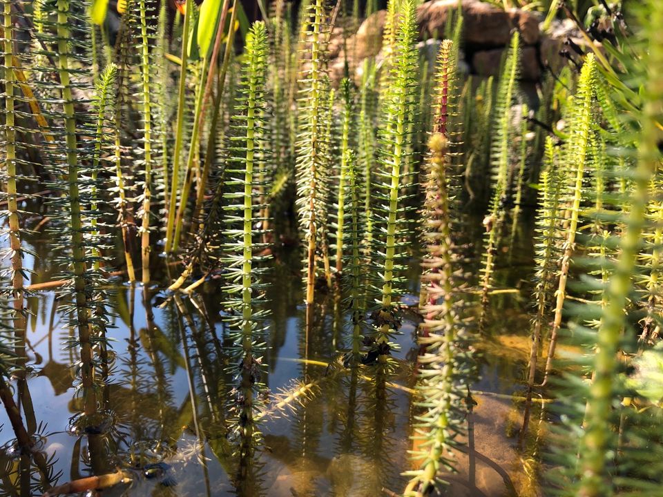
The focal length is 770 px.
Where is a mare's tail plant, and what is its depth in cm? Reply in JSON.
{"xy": [248, 235], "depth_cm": 46.8}
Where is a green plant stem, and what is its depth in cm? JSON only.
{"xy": [574, 203], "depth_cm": 51.6}
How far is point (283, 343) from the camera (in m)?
0.601
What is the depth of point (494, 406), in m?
0.521
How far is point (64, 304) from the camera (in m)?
0.447
